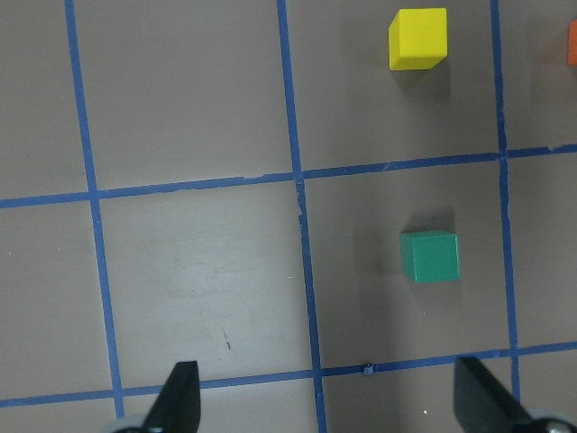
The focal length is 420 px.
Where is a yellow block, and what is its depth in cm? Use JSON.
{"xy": [417, 39], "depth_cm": 42.8}
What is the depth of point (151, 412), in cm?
11.3
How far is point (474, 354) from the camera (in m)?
0.504
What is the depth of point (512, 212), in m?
0.493
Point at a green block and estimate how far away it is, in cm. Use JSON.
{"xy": [431, 257], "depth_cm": 44.4}
